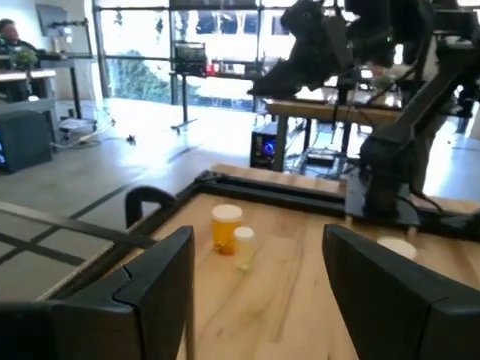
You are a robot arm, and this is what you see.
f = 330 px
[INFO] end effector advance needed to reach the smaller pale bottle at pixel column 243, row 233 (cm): 30
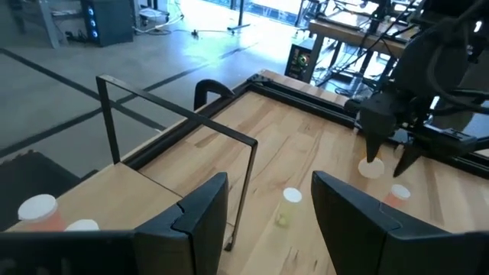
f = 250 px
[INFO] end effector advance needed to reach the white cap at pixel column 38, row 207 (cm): 9
